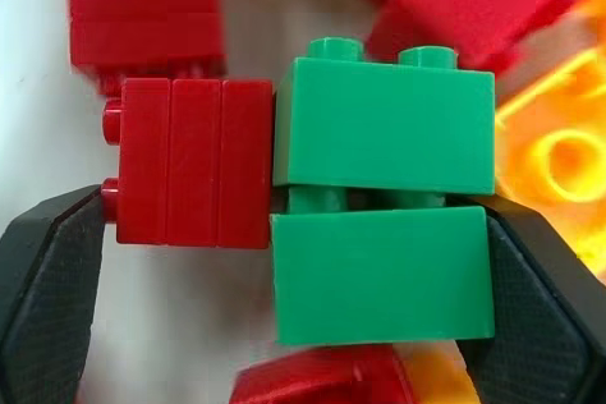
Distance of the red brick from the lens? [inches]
3.6
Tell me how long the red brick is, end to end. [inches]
1.2
